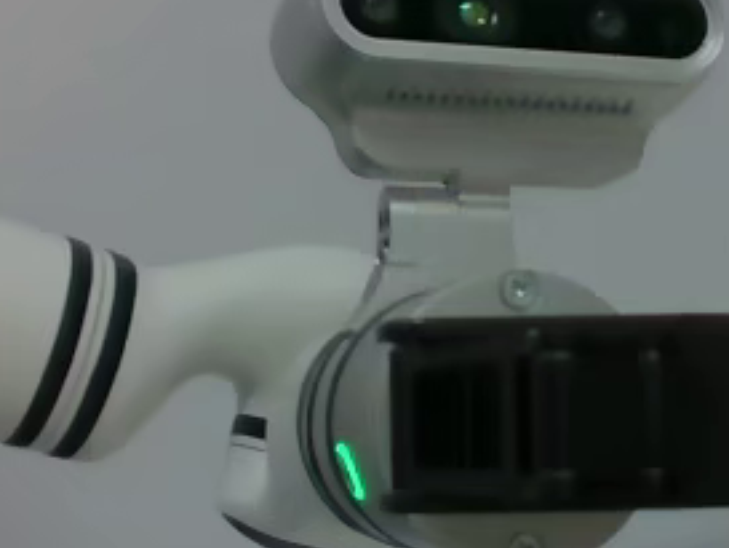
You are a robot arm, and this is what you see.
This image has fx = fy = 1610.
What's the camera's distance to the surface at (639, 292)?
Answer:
0.770 m
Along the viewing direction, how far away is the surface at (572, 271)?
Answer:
0.767 m
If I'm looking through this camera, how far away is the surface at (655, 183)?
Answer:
0.761 m
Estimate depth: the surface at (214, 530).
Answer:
0.767 m
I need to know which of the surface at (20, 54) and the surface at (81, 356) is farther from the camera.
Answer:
The surface at (20, 54)
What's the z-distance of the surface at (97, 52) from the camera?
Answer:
0.734 m
